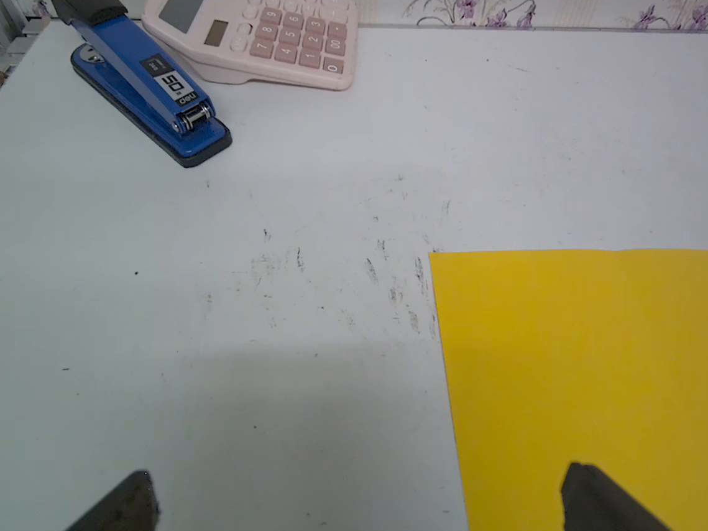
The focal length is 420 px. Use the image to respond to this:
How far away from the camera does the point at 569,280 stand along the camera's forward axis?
220 mm

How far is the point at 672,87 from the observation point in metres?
0.318

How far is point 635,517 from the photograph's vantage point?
0.249 feet

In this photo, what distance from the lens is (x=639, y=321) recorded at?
0.678ft

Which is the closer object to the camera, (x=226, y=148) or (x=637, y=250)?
(x=637, y=250)

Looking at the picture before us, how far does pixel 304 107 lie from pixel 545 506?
258mm

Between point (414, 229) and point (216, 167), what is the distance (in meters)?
0.128

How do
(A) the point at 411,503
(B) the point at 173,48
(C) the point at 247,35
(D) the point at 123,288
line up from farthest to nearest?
(C) the point at 247,35 > (B) the point at 173,48 > (D) the point at 123,288 > (A) the point at 411,503

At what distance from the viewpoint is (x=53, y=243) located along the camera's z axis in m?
0.230

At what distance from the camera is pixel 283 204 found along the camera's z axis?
24.6 centimetres

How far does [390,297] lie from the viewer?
0.213m

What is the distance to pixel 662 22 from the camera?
401mm

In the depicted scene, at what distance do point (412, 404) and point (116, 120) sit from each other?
258mm

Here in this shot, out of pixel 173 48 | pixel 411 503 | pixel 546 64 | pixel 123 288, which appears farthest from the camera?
pixel 546 64

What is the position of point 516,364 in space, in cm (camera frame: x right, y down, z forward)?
(7.6, 4.3, 19.5)

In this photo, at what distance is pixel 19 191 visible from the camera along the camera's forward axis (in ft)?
0.820

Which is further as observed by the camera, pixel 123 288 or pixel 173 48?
pixel 173 48

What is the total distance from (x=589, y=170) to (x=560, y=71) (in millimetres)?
108

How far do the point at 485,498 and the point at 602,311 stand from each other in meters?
0.108

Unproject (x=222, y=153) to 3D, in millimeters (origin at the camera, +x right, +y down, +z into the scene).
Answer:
(-84, -68, 268)

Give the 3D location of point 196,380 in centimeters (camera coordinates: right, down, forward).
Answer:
(-6.9, 4.7, 19.0)

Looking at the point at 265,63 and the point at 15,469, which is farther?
the point at 265,63

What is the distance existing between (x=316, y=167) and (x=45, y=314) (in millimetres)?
158
